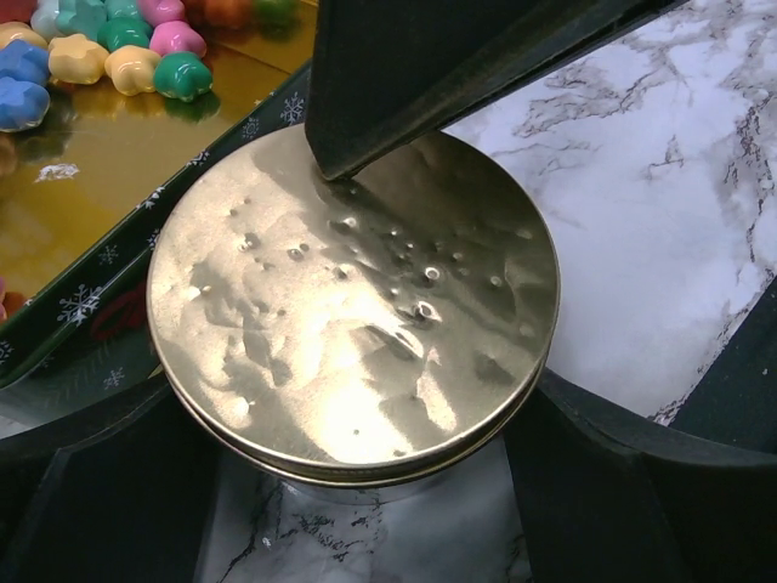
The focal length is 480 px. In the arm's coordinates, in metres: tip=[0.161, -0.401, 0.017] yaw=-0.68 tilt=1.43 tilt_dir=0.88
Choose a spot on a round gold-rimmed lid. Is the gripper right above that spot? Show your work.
Round gold-rimmed lid: at (349, 324)
Going straight down, the gripper lands at: (371, 357)
Error right in the image ~ -0.005 m
Error up in the image ~ -0.021 m, after correcting for the viewing angle (in raw pixels, the point is above the landing spot)
Image right, in the arm's axes = (cos(yaw), sin(yaw)) = (cos(-0.68), sin(-0.68)) = (0.778, -0.629)
Image up, in the arm's axes = (-sin(yaw), cos(yaw)) = (0.629, 0.778)
Move = error right * image right + error up * image up = -0.005 * (0.778, -0.629) + (-0.021) * (0.629, 0.778) = (-0.017, -0.013) m
Target = tip + move = (0.161, -0.401) + (-0.017, -0.013) = (0.144, -0.414) m
Length of the move = sqrt((-0.017)**2 + (-0.013)**2) = 0.021 m
Lined up (within 0.02 m)? 0.021 >= 0.02, so no
